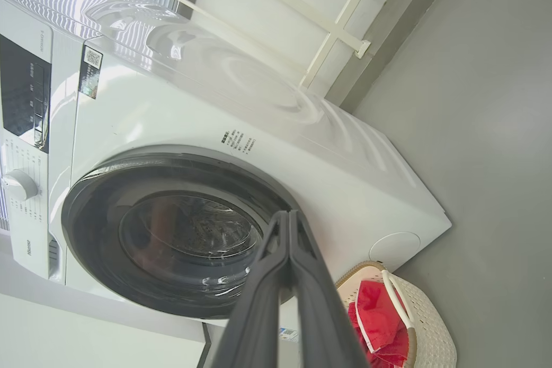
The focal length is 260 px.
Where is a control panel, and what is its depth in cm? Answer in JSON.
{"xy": [23, 92], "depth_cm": 35.5}
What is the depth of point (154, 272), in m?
0.61
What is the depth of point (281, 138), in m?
0.40
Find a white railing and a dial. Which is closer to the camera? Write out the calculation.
White railing: at (334, 39), depth ≈ 112.7 cm
Dial: at (19, 185), depth ≈ 43.4 cm
Depths: 43.4 < 112.7
Closer to the camera: dial
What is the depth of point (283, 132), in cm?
42.2
